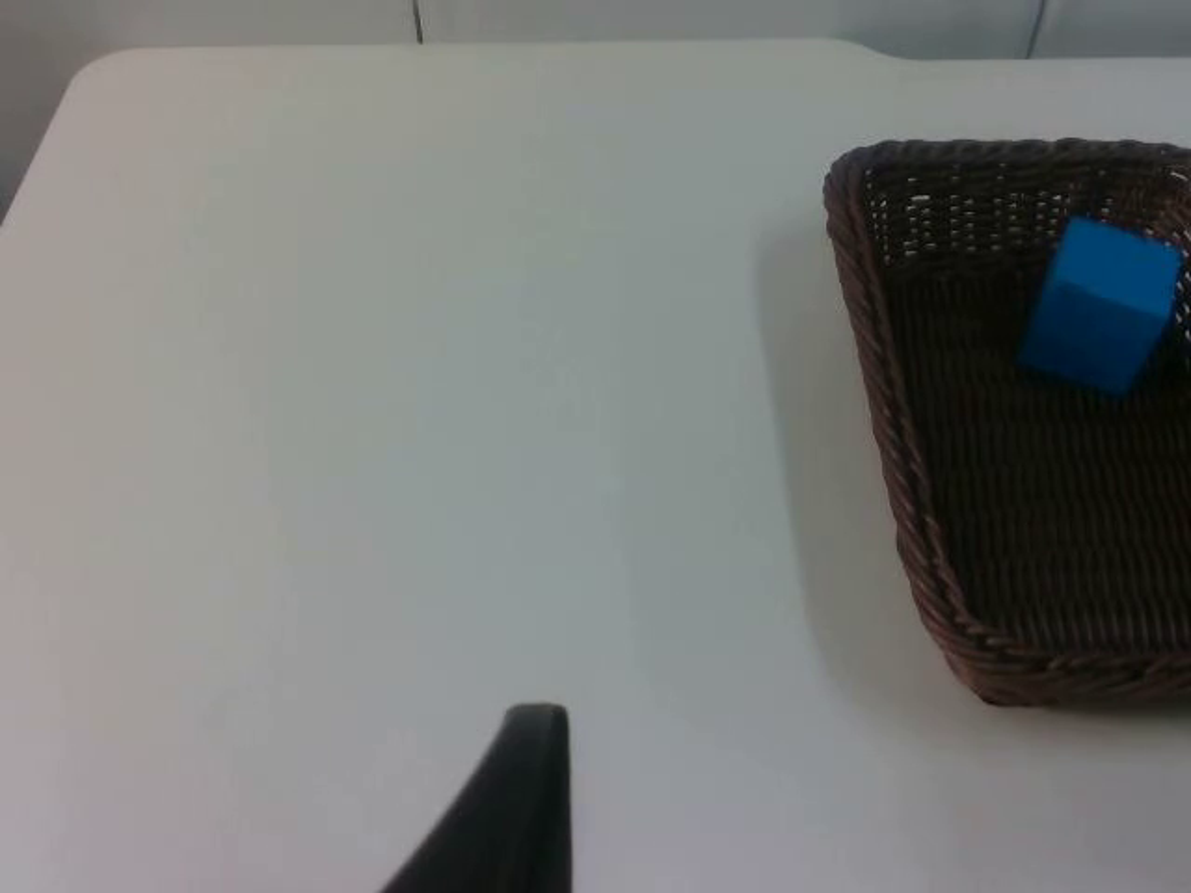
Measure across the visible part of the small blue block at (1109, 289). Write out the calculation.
Real span ≈ 6.8 cm
Edge pixels: (1078, 381), (1129, 234)
Apparent span = √((1129 - 1078)² + (381 - 234)²) = 156 px
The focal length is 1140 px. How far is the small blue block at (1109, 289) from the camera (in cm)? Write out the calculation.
Distance from the camera = focal length × real span / apparent span = 1140 × 6.8 / 156 = 49.7 cm
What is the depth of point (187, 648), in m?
0.452
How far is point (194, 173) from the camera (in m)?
0.650
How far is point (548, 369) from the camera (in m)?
0.552
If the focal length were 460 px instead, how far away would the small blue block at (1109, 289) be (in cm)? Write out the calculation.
Distance from the camera = focal length × real span / apparent span = 460 × 6.8 / 156 = 20.1 cm
